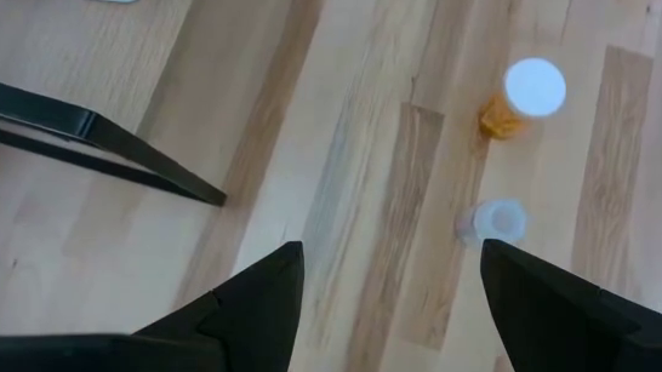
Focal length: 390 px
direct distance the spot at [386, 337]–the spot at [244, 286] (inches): 10.0
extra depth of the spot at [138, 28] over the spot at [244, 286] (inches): 4.4
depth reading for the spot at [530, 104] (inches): 10.7
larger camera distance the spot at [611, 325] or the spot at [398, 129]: spot at [398, 129]
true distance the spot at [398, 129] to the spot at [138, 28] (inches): 8.3
